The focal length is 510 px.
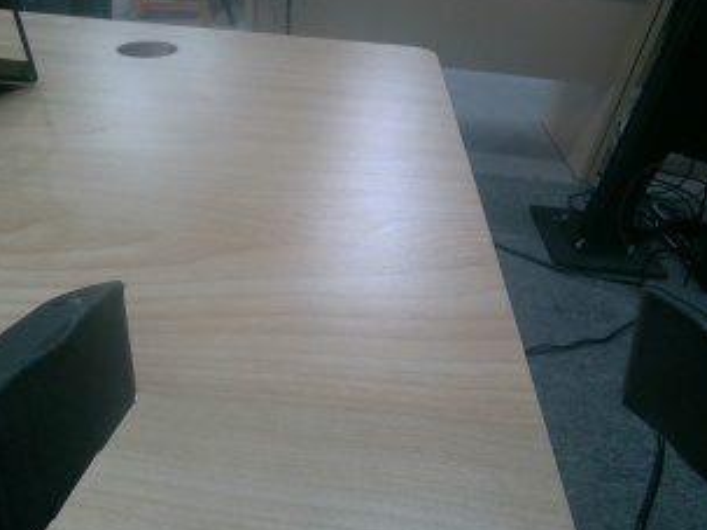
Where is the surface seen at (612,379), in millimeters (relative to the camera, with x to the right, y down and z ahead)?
(524, 232, 1044)

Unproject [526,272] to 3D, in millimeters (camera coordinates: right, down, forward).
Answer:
(438, 18, 1307)

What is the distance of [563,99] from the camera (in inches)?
76.04

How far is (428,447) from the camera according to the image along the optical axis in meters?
0.149

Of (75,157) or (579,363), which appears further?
(579,363)

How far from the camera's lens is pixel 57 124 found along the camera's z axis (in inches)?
11.48

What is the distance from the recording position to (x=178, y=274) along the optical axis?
0.197 meters

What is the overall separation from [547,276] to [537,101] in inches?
51.96

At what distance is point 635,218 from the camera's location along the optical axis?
1.424 m

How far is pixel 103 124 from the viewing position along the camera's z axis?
297 mm

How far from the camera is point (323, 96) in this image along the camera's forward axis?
1.188ft

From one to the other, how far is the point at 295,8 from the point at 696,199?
51.21 inches

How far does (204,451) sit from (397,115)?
0.879ft

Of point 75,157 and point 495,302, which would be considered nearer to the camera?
point 495,302

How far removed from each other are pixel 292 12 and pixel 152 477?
5.121ft

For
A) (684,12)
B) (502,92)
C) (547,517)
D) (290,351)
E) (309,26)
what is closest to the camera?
(547,517)

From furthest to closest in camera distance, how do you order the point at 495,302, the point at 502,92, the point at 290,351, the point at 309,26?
the point at 502,92 > the point at 309,26 > the point at 495,302 > the point at 290,351

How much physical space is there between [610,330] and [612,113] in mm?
805

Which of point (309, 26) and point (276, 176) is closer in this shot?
point (276, 176)

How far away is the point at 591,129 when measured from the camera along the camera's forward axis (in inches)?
67.39

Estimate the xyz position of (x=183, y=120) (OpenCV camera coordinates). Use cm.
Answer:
(-10.6, -9.0, 31.1)

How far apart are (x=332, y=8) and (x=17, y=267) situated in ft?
4.838

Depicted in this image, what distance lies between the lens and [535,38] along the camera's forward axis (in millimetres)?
1520
